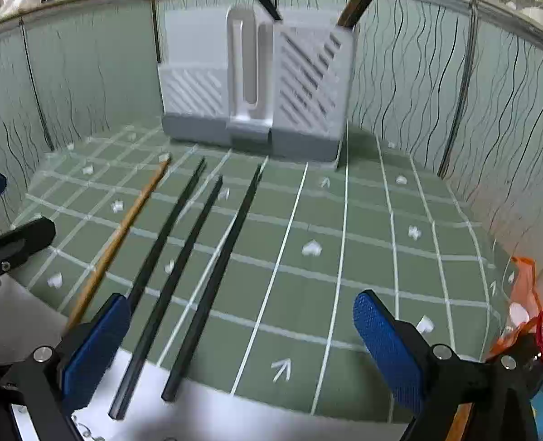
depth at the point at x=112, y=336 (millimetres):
82
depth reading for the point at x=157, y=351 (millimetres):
151
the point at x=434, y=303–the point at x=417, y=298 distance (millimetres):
17
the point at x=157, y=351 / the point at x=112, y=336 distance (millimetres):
81
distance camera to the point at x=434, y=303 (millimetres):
186
